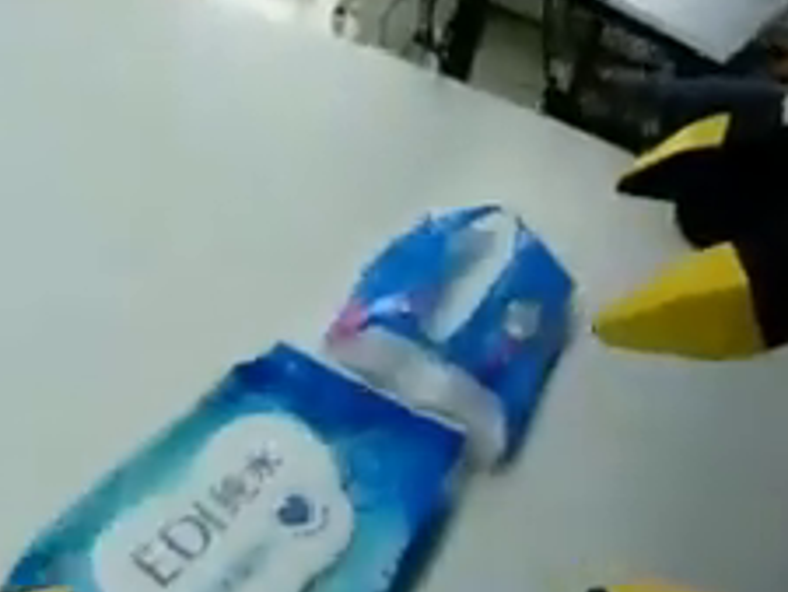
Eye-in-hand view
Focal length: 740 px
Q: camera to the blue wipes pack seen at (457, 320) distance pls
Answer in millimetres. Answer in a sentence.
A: The z-distance from the camera to the blue wipes pack seen at (457, 320) is 336 millimetres.
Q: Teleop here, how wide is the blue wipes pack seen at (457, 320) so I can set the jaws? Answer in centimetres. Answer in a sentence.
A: The real width of the blue wipes pack seen at (457, 320) is roughly 10.3 centimetres.
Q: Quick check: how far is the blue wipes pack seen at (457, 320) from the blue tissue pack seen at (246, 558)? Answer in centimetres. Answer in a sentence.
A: distance from the blue wipes pack seen at (457, 320) to the blue tissue pack seen at (246, 558) is roughly 14.5 centimetres
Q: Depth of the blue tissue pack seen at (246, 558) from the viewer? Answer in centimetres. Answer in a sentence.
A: The blue tissue pack seen at (246, 558) appears at a camera distance of 25.5 centimetres.
